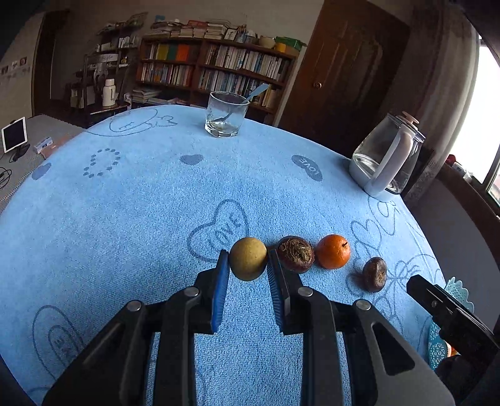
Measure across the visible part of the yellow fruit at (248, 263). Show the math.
Actual size ~ 2.9 cm
Edges: (248, 236), (248, 281)
Apparent size = 281 - 236 = 45 px
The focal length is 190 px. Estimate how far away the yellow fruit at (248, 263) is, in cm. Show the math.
Distance from the camera = focal length * actual size / apparent size = 190 * 2.9 / 45 = 12.2 cm
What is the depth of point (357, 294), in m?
0.17
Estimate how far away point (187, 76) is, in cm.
148.8
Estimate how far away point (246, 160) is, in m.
0.30
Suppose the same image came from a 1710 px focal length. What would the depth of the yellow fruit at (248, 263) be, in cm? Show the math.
Distance from the camera = focal length * actual size / apparent size = 1710 * 2.9 / 45 = 110.2 cm
